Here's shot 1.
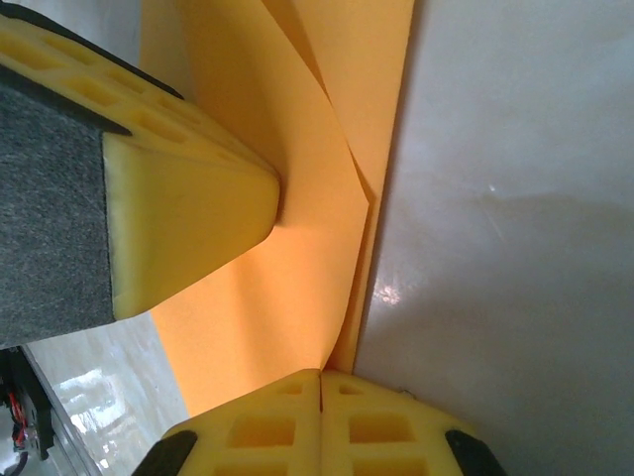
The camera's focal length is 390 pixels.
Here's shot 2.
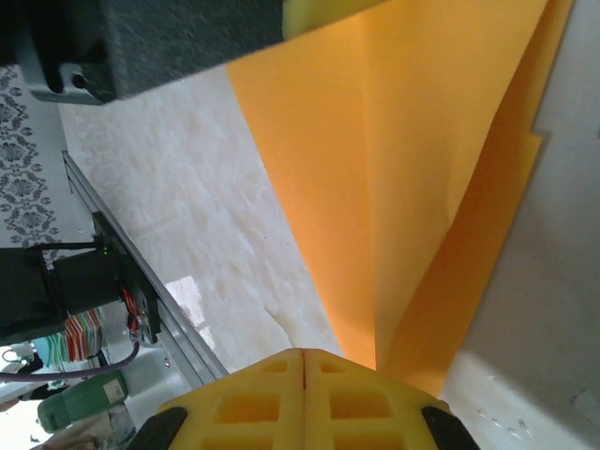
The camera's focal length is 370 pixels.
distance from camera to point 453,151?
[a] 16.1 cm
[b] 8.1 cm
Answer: b
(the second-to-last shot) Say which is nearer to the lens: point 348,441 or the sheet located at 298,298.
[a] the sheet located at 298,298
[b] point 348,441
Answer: b
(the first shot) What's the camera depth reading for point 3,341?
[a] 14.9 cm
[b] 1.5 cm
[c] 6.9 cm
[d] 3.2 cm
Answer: c
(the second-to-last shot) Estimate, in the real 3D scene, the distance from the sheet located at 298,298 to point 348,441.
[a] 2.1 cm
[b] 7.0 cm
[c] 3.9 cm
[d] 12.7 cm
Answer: c
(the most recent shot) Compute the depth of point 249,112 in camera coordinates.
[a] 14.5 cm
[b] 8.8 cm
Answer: a
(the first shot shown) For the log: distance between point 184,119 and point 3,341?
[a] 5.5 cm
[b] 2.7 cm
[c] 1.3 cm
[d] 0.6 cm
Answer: a
